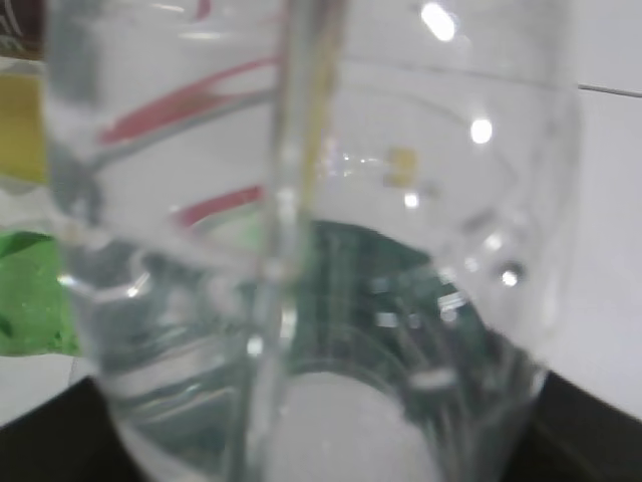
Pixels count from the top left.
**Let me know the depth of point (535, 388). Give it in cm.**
8

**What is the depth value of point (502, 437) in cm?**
7

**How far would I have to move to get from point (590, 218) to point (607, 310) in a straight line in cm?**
5

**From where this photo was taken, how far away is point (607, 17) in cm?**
31

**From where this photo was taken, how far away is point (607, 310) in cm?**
28

